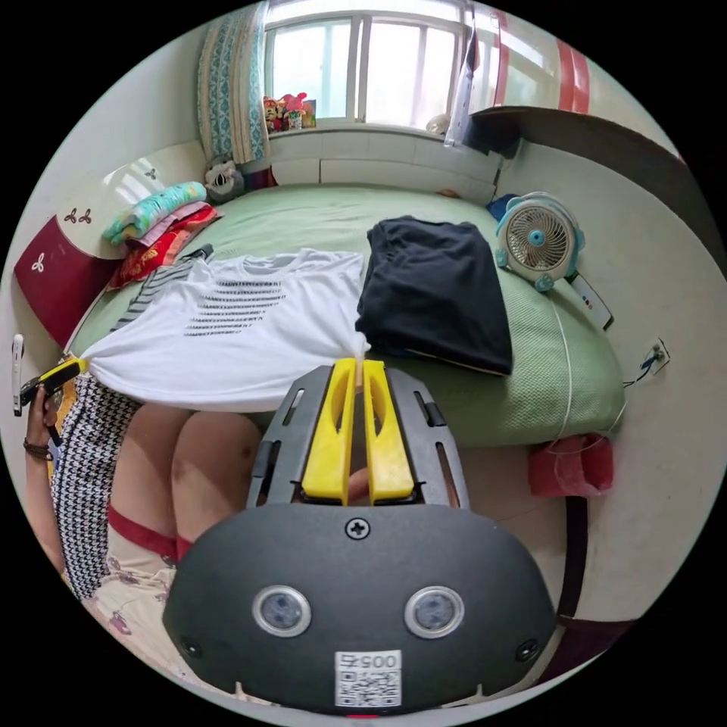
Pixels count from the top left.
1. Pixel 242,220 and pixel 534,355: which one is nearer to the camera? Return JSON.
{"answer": "pixel 534,355"}
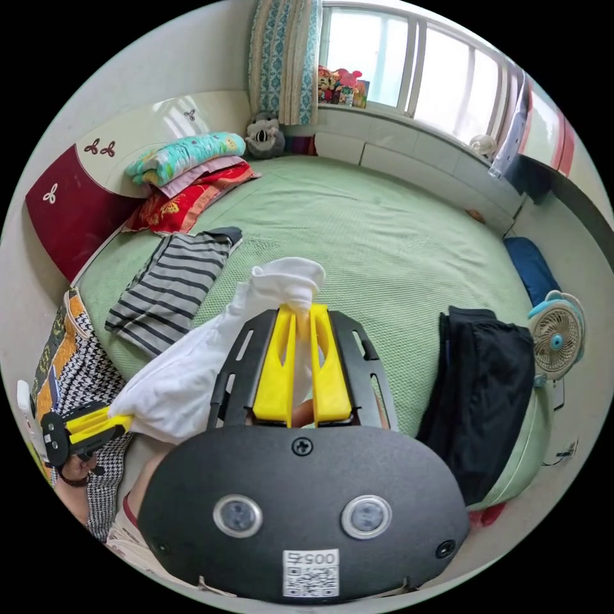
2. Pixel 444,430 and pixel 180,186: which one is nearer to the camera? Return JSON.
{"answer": "pixel 444,430"}
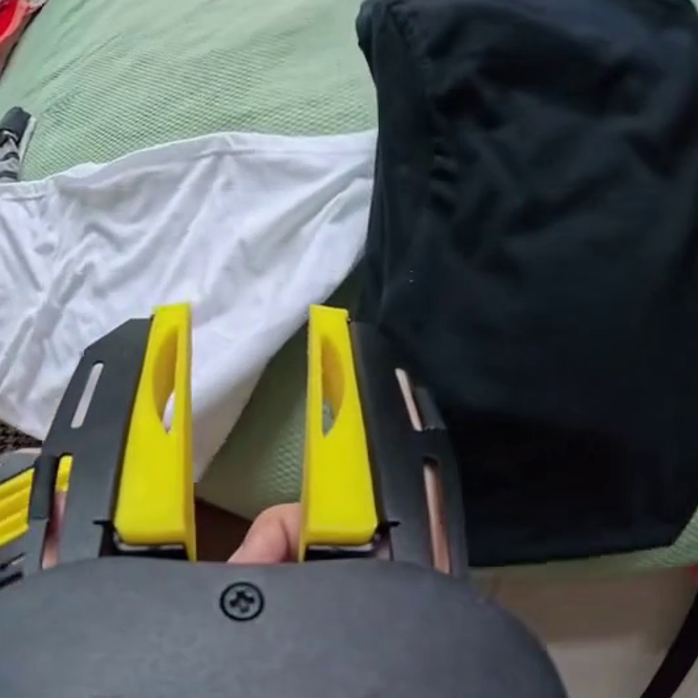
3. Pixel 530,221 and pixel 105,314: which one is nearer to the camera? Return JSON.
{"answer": "pixel 530,221"}
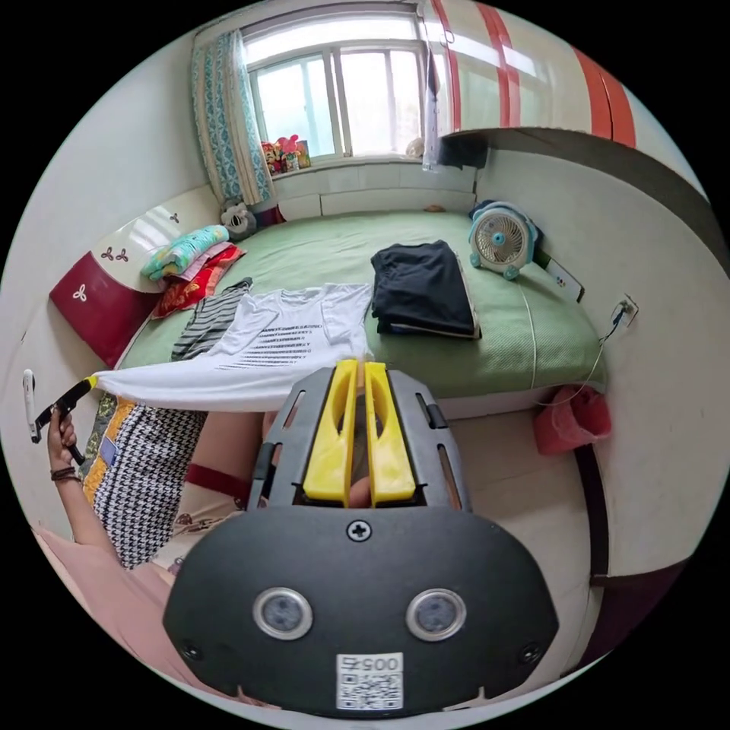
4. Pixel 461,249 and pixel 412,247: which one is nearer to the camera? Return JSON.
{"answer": "pixel 412,247"}
